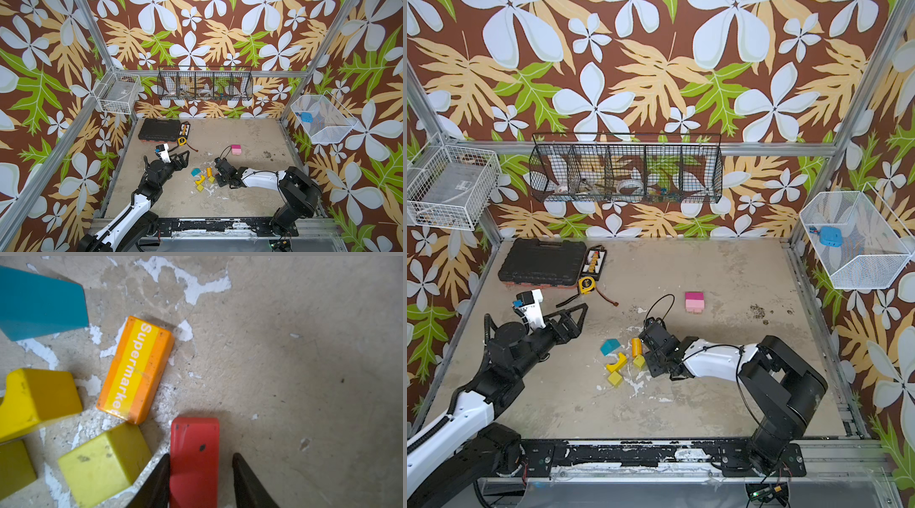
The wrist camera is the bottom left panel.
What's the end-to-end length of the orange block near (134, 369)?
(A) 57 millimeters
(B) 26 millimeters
(A) 57 millimeters
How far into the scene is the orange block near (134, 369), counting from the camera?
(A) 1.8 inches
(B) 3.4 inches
(B) 3.4 inches
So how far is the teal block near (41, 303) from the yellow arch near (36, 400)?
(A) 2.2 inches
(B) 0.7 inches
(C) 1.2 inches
(A) 2.2 inches
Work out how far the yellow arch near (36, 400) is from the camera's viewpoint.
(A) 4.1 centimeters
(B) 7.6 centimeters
(B) 7.6 centimeters
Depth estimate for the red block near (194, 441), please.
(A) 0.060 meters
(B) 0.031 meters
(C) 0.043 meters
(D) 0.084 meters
(D) 0.084 meters
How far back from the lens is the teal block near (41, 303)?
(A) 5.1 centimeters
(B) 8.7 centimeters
(B) 8.7 centimeters
